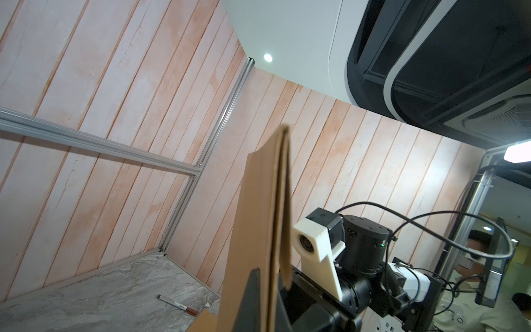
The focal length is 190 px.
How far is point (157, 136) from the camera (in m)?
0.63
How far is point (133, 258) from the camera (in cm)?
69.5
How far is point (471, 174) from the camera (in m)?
0.68
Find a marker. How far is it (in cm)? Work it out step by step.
Pixel: (194, 313)
Edges: (157, 296), (198, 314)
Apparent span = √((198 - 157)² + (314 - 296)²) = 45 px
Real span ≈ 14.1 cm
Depth = focal length · real span / apparent span = 190 · 14.1 / 45 = 59.5 cm
